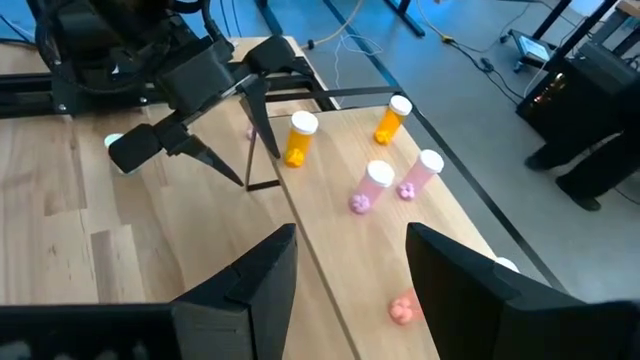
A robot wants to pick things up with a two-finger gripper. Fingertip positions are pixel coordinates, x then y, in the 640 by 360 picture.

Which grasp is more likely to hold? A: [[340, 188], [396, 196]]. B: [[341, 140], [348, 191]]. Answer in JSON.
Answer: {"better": "A", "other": "slips"}

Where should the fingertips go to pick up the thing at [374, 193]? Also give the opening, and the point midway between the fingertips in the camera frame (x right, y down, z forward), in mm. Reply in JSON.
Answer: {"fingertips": [[348, 176], [389, 202]], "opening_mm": 48, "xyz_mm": [42, 10, 322]}

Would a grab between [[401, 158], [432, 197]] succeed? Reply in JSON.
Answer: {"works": true}

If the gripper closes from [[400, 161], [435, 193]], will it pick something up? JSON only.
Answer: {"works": true}

